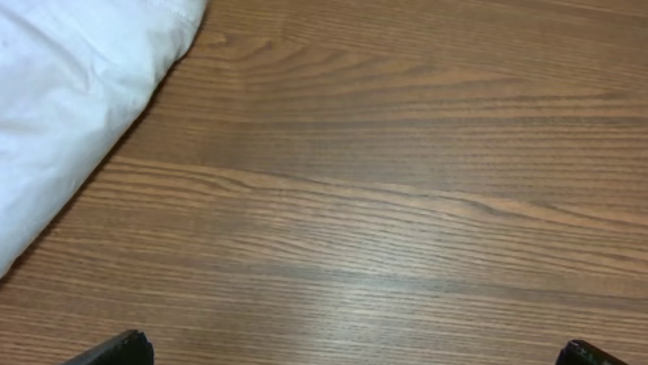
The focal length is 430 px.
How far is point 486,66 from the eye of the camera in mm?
387

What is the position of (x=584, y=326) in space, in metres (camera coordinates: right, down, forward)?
(0.205, 0.113, 0.313)

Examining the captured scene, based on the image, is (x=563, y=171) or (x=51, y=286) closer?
(x=51, y=286)

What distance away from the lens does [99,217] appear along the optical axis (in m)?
0.321

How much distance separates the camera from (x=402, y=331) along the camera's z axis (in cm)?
30.5

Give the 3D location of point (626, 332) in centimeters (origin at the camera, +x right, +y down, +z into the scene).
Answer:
(24.1, 12.0, 31.3)

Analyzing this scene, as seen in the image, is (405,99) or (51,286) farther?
(405,99)

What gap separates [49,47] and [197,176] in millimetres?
131

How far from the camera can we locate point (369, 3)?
1.316 ft

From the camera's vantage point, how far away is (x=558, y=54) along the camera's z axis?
15.65 inches

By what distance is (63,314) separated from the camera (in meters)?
0.298

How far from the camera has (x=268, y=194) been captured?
334mm

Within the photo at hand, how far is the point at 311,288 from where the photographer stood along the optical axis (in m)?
0.313

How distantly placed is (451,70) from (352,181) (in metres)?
0.144

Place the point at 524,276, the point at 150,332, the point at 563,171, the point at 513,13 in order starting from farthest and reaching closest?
the point at 513,13 > the point at 563,171 > the point at 524,276 > the point at 150,332

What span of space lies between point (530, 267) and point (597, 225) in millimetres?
75

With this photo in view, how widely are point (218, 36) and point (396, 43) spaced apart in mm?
156

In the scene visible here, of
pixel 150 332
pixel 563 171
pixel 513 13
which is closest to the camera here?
pixel 150 332

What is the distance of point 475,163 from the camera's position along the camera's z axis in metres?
0.354

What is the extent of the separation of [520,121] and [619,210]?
11.6 centimetres

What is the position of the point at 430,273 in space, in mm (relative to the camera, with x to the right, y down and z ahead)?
(83, 70, 321)

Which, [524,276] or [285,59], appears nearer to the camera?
[524,276]

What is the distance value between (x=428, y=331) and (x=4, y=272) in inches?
11.38
